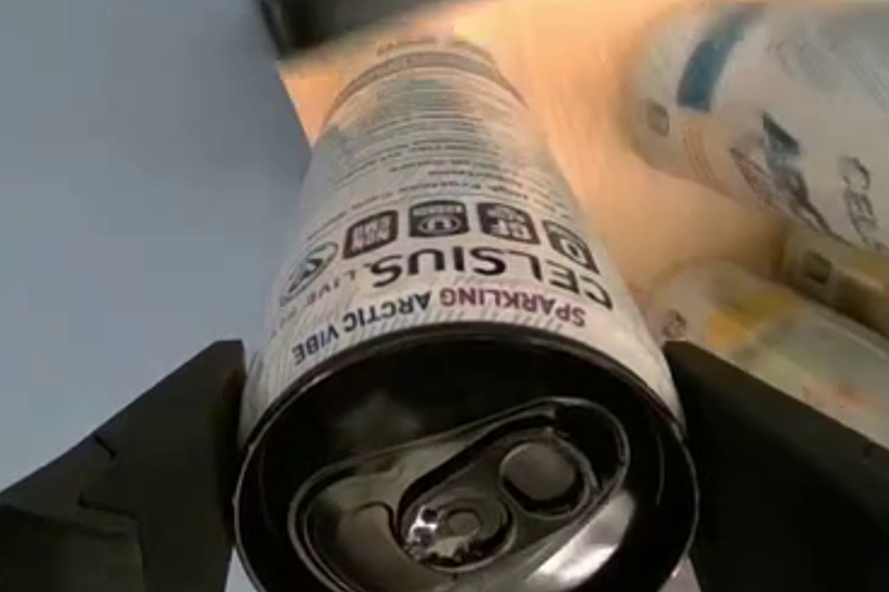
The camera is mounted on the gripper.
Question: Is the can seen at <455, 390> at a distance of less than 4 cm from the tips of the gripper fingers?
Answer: yep

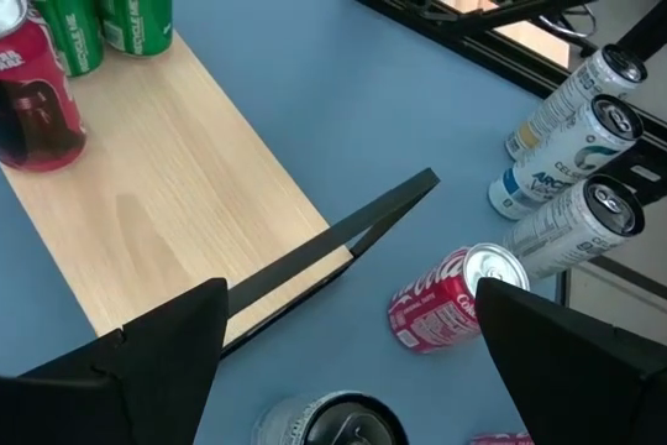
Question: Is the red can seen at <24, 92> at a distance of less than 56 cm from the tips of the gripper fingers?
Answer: yep

